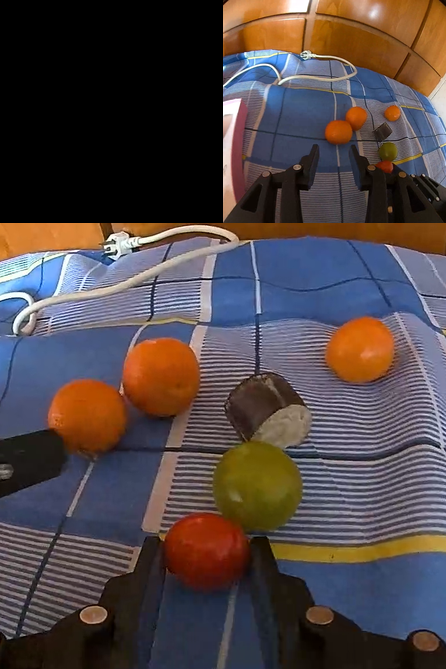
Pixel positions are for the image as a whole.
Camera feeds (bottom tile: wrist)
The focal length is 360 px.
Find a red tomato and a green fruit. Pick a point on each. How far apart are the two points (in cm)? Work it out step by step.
Red tomato: at (208, 550), depth ~ 10.8 cm
Green fruit: at (258, 486), depth ~ 12.0 cm
Gap across the image ~ 2.5 cm
Depth gap = 12.0 - 10.8 = 1.2 cm
Total distance = sqrt(gap across the image**2 + depth gap**2) = sqrt(2.5**2 + 1.2**2) = 2.8 cm
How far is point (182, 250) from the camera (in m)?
0.287
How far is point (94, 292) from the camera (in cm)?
21.4
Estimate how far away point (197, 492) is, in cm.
15.2
